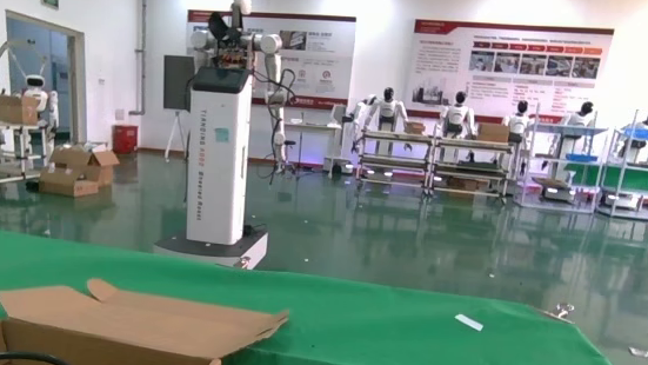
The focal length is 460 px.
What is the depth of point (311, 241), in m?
3.712
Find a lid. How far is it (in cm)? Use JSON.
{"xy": [175, 332], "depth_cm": 54.0}
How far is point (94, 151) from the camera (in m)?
4.984
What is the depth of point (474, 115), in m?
6.158
